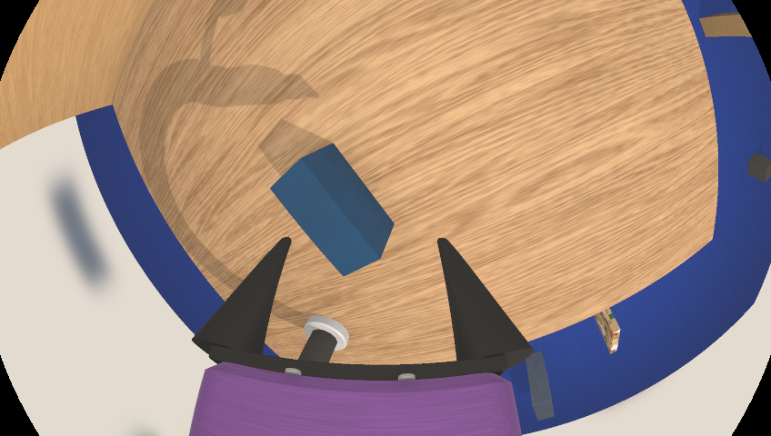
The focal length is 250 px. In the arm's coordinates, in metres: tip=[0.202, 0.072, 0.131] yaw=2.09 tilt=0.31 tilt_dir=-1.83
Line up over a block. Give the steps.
Block: at (335, 209)
Spot straight below the gripper: (408, 159)
Offset right in the image ≈ -0.059 m
Offset up in the image ≈ -0.033 m
Image right, in the arm's axes = (cos(yaw), sin(yaw)) = (cos(2.09), sin(2.09)) = (-0.496, 0.868)
Image up, in the arm's axes = (-sin(yaw), cos(yaw)) = (-0.868, -0.496)
Move = offset right × image right + offset up × image up = -0.059 × (-0.496, 0.868) + (-0.033) × (-0.868, -0.496) = (0.058, -0.035) m
Goal = tip + move = (0.202, 0.072) + (0.058, -0.035) = (0.260, 0.037) m
Length of the move = √(0.058² + (-0.035)²) = 0.068 m
Lined up already (within 0.02 m)? 0.068 ≥ 0.02, so no
